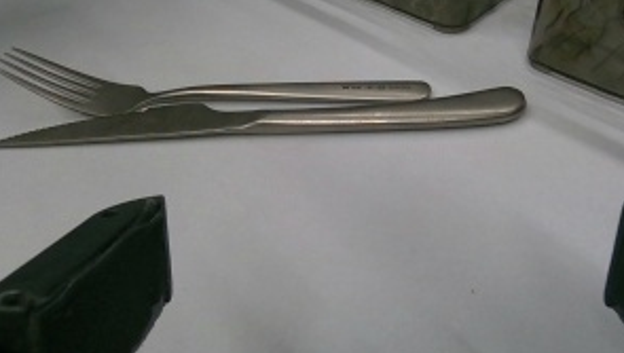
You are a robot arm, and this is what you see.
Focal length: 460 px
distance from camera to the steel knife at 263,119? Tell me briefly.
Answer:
Depth: 7.6 inches.
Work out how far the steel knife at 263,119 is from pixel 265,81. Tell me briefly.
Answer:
Estimated: 1.3 inches.
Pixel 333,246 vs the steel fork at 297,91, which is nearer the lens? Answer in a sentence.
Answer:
The nearer one is pixel 333,246.
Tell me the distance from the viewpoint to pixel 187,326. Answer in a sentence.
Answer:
Its depth is about 5.5 inches.
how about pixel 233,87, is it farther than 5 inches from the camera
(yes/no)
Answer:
yes
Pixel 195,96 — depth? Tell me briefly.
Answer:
Roughly 8.4 inches from the viewpoint.
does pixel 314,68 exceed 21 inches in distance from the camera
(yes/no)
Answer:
no
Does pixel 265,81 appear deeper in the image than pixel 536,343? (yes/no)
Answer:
yes
